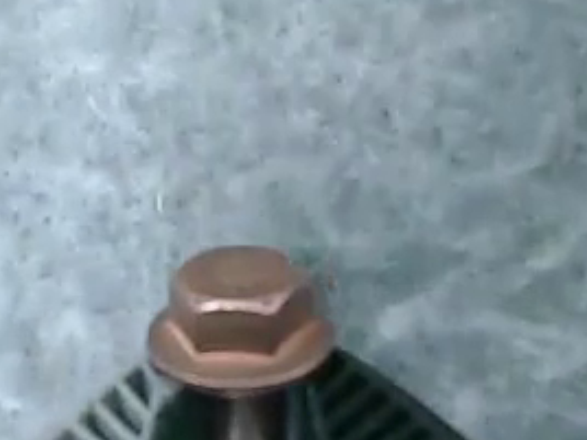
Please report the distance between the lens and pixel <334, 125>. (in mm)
133 mm
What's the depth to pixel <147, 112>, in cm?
13.1 cm
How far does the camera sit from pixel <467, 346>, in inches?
5.3 in
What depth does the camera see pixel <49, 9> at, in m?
0.130 m
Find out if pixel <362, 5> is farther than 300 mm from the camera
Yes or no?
no
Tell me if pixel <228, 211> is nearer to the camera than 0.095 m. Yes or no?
no
